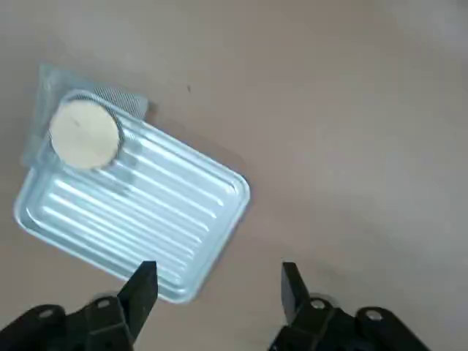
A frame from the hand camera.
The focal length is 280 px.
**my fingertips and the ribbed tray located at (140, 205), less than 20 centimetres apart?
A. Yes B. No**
B

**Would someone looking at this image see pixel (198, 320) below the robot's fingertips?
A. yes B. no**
A

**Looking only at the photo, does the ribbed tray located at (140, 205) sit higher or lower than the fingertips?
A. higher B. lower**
A

